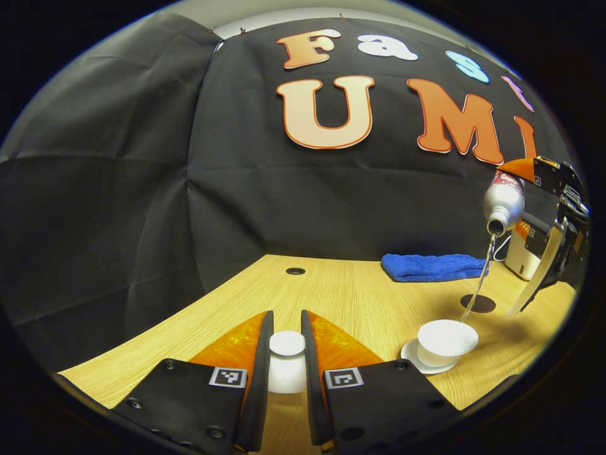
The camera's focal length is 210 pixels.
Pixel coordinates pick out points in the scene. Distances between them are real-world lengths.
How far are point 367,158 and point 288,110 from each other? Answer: 31.9 cm
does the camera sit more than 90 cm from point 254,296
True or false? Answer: false
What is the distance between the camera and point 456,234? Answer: 54.6 cm
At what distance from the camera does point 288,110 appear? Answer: 58.3 cm
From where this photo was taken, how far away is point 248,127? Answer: 60.8 cm
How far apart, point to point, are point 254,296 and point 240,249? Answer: 33.5 cm
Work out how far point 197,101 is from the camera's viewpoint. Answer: 52.6 cm
